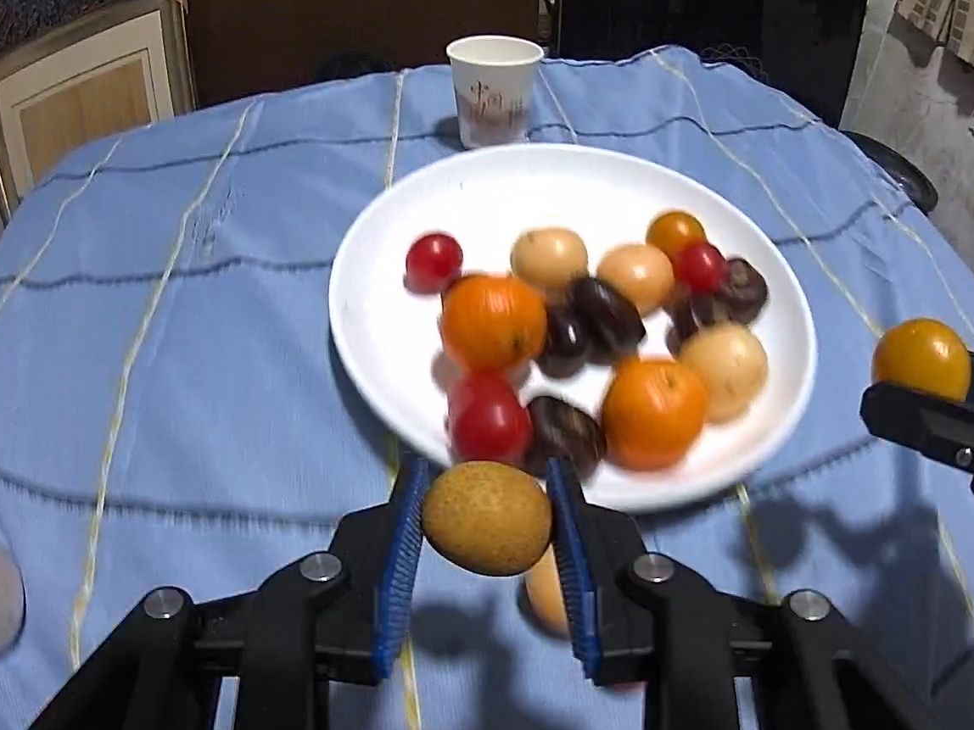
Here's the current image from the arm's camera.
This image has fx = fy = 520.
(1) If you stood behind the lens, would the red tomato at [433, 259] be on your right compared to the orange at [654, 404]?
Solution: No
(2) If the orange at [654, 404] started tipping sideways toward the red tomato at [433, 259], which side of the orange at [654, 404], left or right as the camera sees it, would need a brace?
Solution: Left
